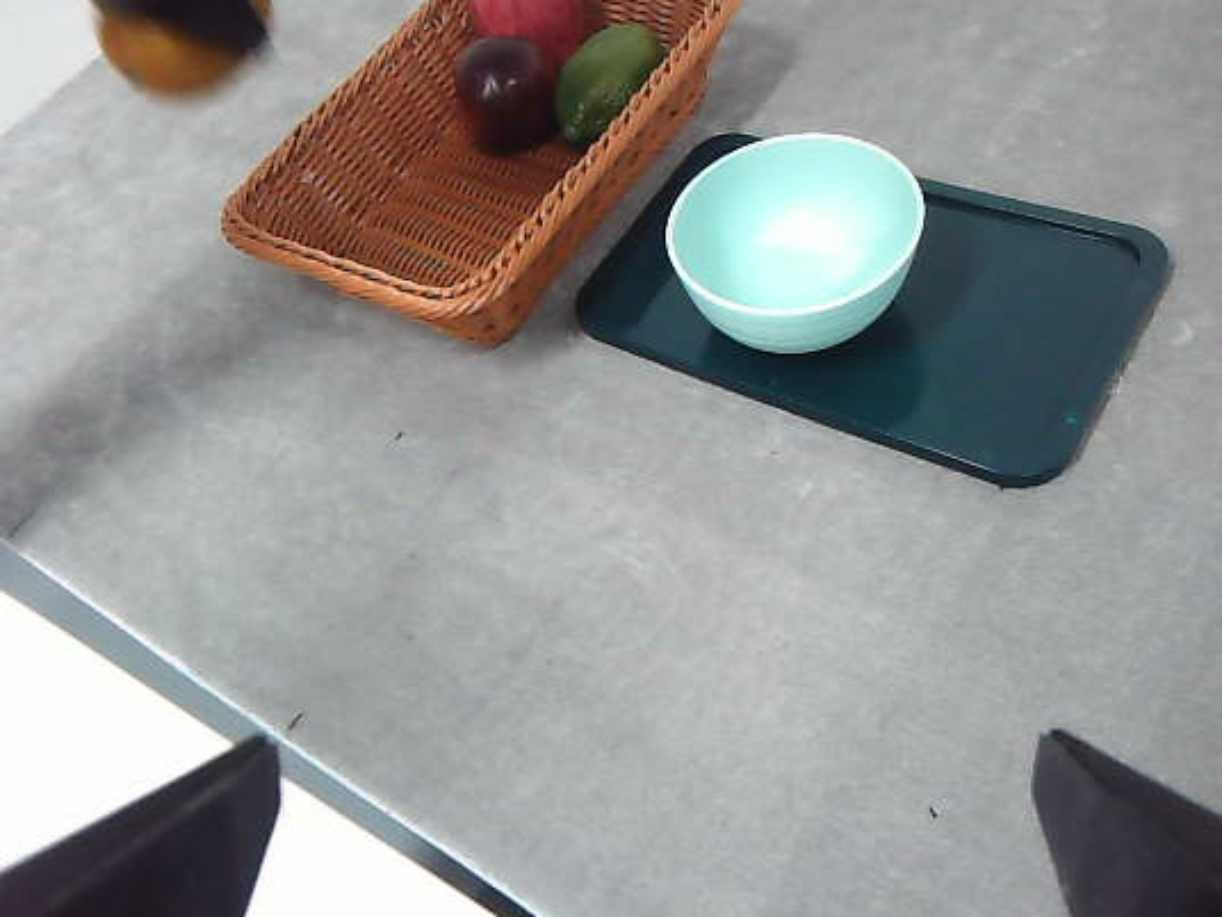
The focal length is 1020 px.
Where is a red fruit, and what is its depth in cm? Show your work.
Pixel: (555, 26)
Edges: (473, 25), (584, 25)
Apparent size = 584 - 473 = 111 px
Actual size ≈ 6.8 cm
Depth = focal length × actual size / apparent size = 1020 × 6.8 / 111 = 62.5 cm
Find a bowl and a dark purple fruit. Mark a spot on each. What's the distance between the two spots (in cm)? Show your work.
Bowl: pixel (792, 238), depth ≈ 53.5 cm
Dark purple fruit: pixel (504, 76), depth ≈ 58.4 cm
Difference across the image ≈ 18.8 cm
Depth difference = 58.4 - 53.5 = 4.9 cm
Distance = √(difference across the image² + depth difference²) = √(18.8² + 4.9²) = 19.4 cm
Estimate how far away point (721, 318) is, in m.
0.480
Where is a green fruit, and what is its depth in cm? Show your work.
Pixel: (605, 71)
Edges: (560, 124), (645, 28)
Apparent size = √((645 - 560)² + (124 - 28)²) = 128 px
Actual size ≈ 7.4 cm
Depth = focal length × actual size / apparent size = 1020 × 7.4 / 128 = 59.0 cm
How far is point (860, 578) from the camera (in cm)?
44.2
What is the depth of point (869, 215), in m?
0.509
